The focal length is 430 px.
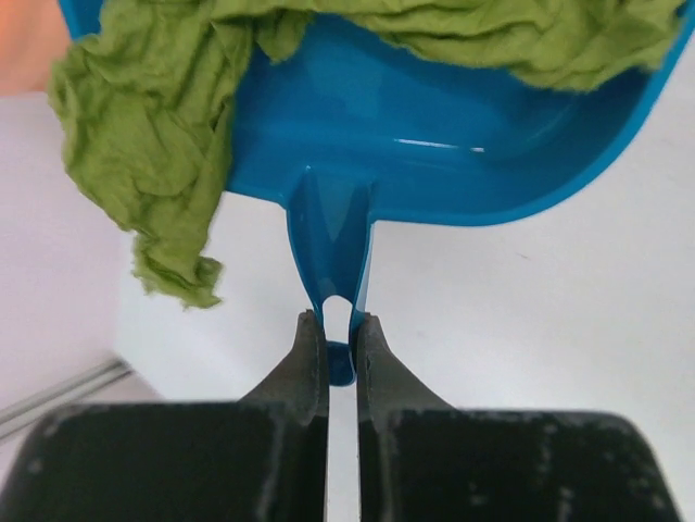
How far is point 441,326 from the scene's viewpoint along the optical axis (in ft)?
1.242

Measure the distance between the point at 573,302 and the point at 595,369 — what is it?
5.5 cm

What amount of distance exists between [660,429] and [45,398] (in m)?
0.739

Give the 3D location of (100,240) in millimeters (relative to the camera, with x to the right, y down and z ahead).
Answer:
(-333, -31, 559)

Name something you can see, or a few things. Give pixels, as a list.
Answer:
- blue dustpan [456,152]
- crumpled green paper scrap [153,152]

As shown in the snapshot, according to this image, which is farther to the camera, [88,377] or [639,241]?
[88,377]

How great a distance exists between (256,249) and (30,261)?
0.892 ft

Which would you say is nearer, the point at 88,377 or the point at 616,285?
the point at 616,285

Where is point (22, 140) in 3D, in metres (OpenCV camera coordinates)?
(-0.327, -0.123, 0.417)

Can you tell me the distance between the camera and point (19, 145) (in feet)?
1.366

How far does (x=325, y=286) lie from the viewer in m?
0.131

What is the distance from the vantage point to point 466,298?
36.0cm

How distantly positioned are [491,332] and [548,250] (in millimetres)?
84

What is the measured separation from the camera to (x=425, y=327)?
0.387 m

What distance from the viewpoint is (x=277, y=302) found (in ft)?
1.556

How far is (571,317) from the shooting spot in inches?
12.65

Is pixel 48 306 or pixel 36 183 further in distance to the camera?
pixel 48 306

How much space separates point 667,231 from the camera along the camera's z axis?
0.278 meters
